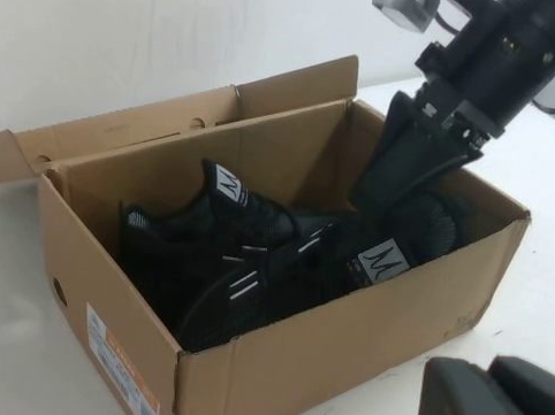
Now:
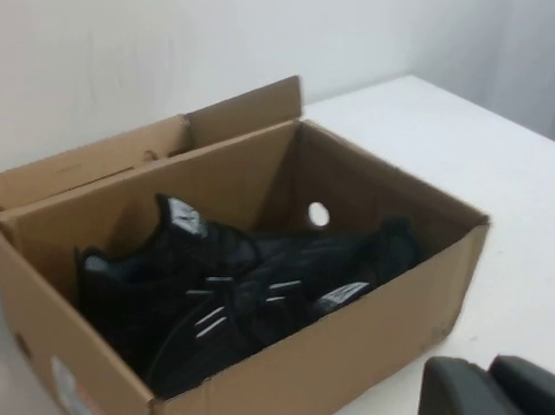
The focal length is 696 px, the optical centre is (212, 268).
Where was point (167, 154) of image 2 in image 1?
[215, 123]
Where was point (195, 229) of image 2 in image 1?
[236, 197]
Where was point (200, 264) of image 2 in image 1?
[238, 232]
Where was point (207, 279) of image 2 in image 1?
[243, 247]
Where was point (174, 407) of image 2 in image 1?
[200, 361]
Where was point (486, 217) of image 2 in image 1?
[526, 213]
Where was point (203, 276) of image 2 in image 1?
[239, 243]
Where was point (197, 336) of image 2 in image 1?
[230, 298]
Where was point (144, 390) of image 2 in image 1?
[173, 343]
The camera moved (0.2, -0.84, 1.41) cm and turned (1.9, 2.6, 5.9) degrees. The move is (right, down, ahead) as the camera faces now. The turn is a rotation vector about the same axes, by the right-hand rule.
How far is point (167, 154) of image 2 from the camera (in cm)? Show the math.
Same point in image 1: (215, 123)
Lens distortion: small
With the camera's turn undone = (215, 123) rotated by (-1.9, -2.6, -5.9) degrees = (170, 149)
Shift in y = 149 - 154 = -5 px, too small to triangulate
Depth ≈ 82.3 cm
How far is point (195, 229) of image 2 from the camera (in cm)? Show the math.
Same point in image 1: (236, 197)
Lens distortion: small
With the camera's turn undone = (236, 197) rotated by (-1.9, -2.6, -5.9) degrees = (198, 220)
Shift in y = 220 - 229 = -9 px, too small to triangulate
Depth ≈ 55.9 cm
